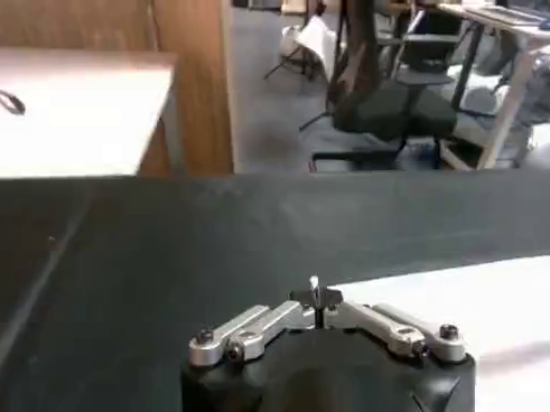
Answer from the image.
Okay, how far behind the surface at (541, 133) does the surface at (440, 43) sit? In inches, please.
=> About 62.9 in
Need the closer of the surface at (87, 38) and the surface at (252, 251) to the camera.
=> The surface at (252, 251)
Can you tell me whether the surface at (224, 312) or the surface at (277, 156) is closer to the camera?
=> The surface at (224, 312)
How far is the surface at (529, 192) from me, looking through this camera? In inches, please.
=> About 18.4 in
What is the true 3D distance from the surface at (224, 312) to the surface at (529, 192)? In inches, please.
=> About 16.6 in
distance the surface at (440, 43) and the surface at (252, 251)
In inches, please.
=> About 155.0 in
